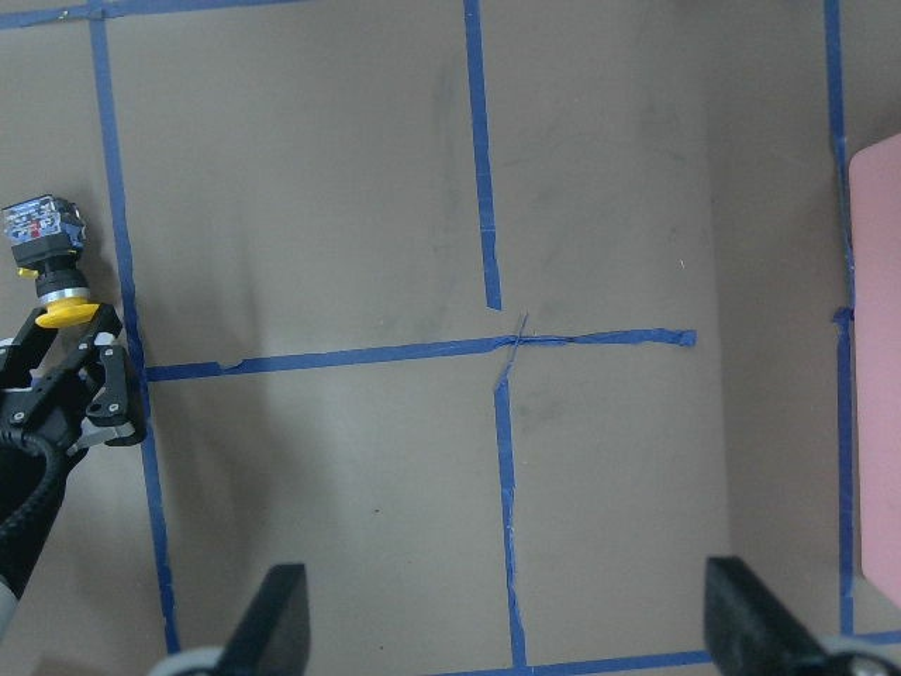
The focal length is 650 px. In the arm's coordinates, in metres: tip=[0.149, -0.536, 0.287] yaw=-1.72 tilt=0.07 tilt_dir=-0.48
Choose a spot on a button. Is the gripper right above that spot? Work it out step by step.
Button: pixel (42, 247)
Going straight down, the gripper lands at: (465, 411)
Gap right in the image ≈ -0.260 m
Gap up in the image ≈ 0.114 m
Image right, in the arm's axes = (cos(yaw), sin(yaw)) = (cos(-1.72), sin(-1.72)) = (-0.149, -0.989)
Image up, in the arm's axes = (-sin(yaw), cos(yaw)) = (0.989, -0.149)
Move = gap right * image right + gap up * image up = -0.260 * (-0.149, -0.989) + 0.114 * (0.989, -0.149) = (0.151, 0.240) m
New position = tip + move = (0.149, -0.536) + (0.151, 0.240) = (0.300, -0.296) m
Length of the move = sqrt(0.151^2 + 0.240^2) = 0.284 m
Lined up (within 0.02 m)? 0.284 >= 0.02, so no
